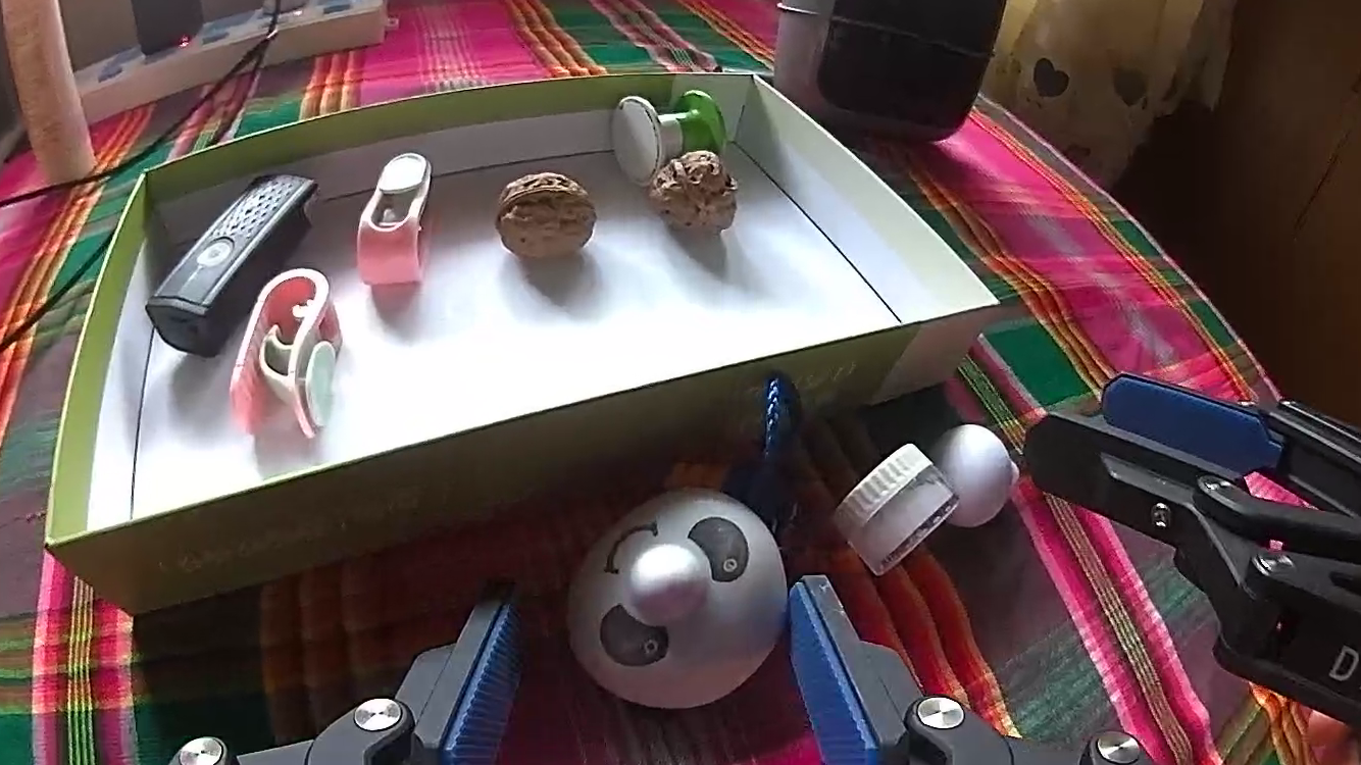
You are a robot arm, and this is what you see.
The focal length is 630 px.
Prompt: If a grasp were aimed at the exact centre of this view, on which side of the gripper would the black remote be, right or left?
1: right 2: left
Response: 2

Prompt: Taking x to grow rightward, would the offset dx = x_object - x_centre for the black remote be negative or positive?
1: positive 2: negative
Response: 2

